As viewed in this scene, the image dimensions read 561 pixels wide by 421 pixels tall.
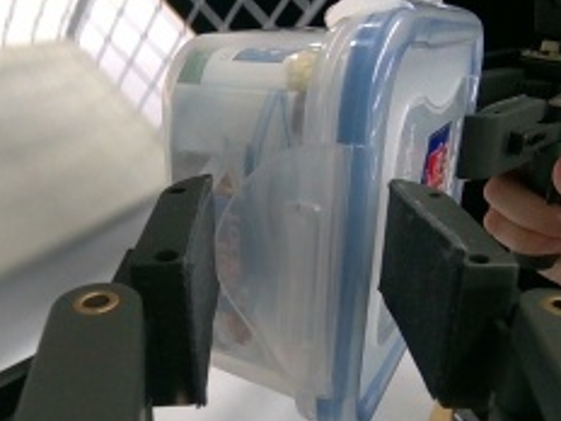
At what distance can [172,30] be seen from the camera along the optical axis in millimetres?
551

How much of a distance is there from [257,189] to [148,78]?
0.373 meters

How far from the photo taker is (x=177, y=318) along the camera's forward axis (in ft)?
0.270

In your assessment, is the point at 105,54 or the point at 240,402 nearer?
the point at 240,402

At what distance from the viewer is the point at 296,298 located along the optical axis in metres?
0.129

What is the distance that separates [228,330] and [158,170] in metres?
0.262

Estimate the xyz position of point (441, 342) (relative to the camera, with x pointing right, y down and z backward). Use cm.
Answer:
(2.6, 2.2, -8.5)

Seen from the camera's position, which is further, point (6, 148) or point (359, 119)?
point (6, 148)

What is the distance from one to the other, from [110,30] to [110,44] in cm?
1.6

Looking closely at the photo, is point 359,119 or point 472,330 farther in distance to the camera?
point 359,119

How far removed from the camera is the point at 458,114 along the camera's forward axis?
17.8 centimetres

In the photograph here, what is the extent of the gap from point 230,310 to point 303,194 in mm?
46

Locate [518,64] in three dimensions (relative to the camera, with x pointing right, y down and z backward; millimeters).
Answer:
(112, -69, -254)

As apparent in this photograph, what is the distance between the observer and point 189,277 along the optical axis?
3.28 inches

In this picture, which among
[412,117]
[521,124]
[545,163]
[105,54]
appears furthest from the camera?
[105,54]

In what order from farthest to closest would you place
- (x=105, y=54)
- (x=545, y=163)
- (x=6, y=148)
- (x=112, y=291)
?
(x=105, y=54) → (x=6, y=148) → (x=545, y=163) → (x=112, y=291)

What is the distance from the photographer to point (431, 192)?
0.345ft

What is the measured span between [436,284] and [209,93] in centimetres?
8.0

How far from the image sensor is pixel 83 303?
7.4 centimetres

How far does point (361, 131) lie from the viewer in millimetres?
109

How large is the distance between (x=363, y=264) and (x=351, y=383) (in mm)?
37

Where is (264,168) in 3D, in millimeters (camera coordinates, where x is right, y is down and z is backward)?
(-4, -10, -126)

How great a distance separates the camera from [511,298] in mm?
80
